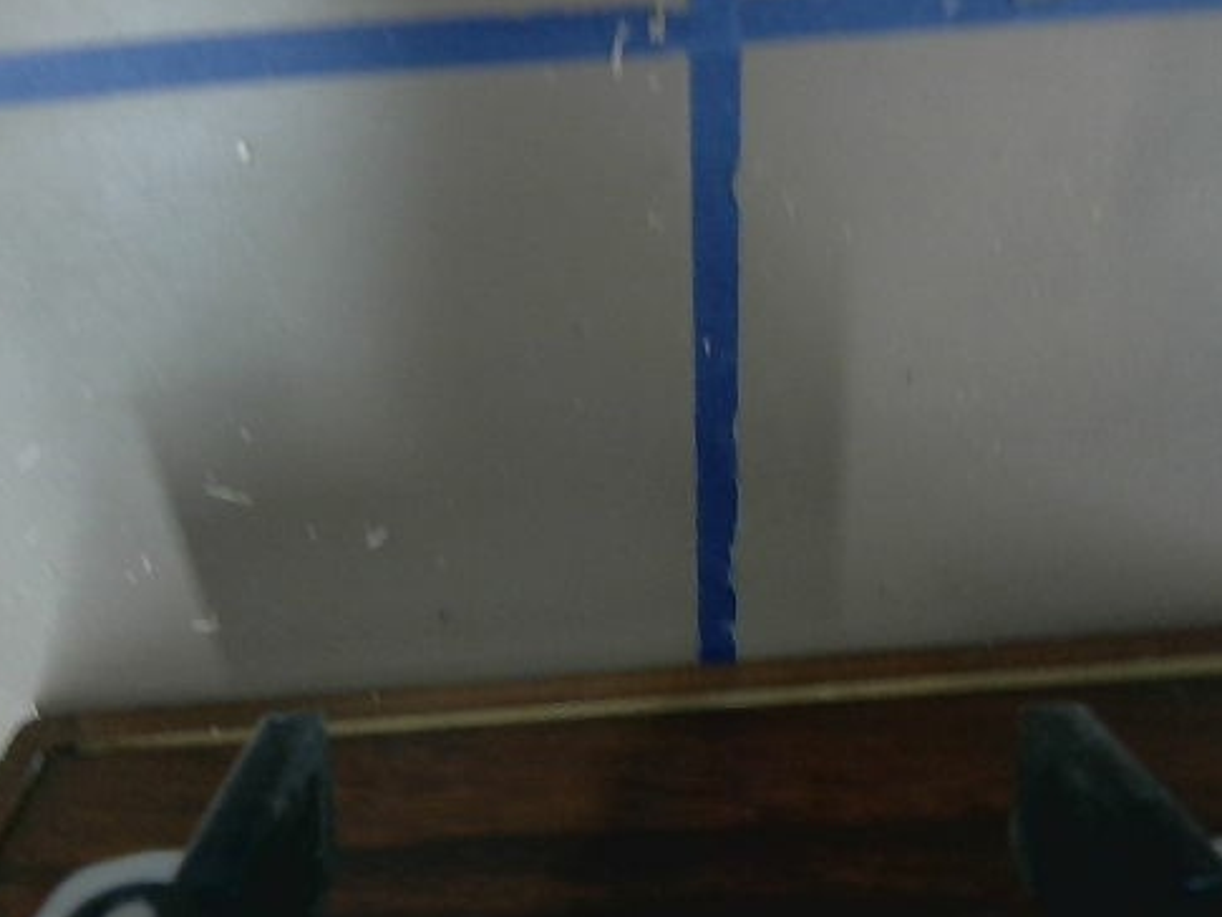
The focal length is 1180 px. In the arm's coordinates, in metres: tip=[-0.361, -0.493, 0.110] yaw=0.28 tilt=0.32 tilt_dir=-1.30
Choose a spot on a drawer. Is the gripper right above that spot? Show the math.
Drawer: at (716, 830)
Spot straight below the gripper: (647, 348)
Error right in the image ≈ 0.013 m
Error up in the image ≈ -0.091 m
Image right, in the arm's axes = (cos(yaw), sin(yaw)) = (cos(0.28), sin(0.28)) = (0.961, 0.276)
Image up, in the arm's axes = (-sin(yaw), cos(yaw)) = (-0.276, 0.961)
Move = error right · image right + error up · image up = 0.013 · (0.961, 0.276) + (-0.091) · (-0.276, 0.961) = (0.038, -0.084) m
Goal = tip + move = (-0.361, -0.493) + (0.038, -0.084) = (-0.323, -0.577) m
Distance to move = √(0.038² + (-0.084)²) = 0.092 m
Lined up (within 0.02 m)? 0.092 ≥ 0.02, so no
